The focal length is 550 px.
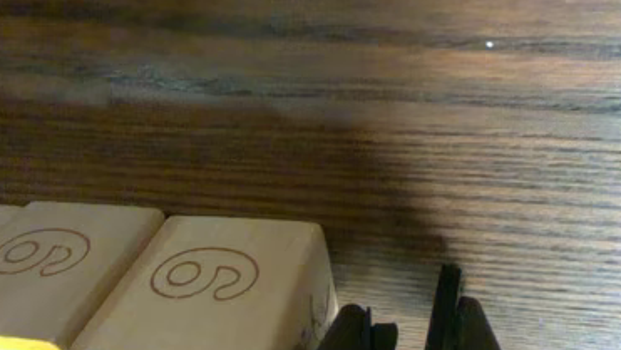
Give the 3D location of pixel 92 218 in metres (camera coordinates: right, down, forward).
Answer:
(-0.040, 0.008, 0.106)

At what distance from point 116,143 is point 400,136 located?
50 millimetres

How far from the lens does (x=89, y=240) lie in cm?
10.1

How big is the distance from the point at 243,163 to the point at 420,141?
0.100 ft

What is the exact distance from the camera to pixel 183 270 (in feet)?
0.30

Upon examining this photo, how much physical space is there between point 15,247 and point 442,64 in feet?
0.26

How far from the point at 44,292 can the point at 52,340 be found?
0.01 m

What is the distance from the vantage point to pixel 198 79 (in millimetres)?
87

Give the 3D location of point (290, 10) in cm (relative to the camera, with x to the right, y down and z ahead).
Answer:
(-0.3, -2.3, 7.5)

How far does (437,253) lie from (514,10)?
4.4 cm

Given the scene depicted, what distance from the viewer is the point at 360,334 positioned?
0.08 metres

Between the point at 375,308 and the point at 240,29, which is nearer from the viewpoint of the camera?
the point at 240,29

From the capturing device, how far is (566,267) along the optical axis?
8.7 cm

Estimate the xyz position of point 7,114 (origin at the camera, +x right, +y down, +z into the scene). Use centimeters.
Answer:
(-5.4, -1.1, 10.3)

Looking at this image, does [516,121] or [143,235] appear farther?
[143,235]

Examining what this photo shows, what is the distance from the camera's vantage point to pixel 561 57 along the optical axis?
6.8 centimetres

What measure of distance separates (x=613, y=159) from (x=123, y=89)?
0.253ft

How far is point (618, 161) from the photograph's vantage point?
7.4cm

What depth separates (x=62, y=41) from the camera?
0.295ft

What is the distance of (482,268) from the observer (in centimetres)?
9.2

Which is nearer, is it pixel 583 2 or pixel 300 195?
pixel 583 2
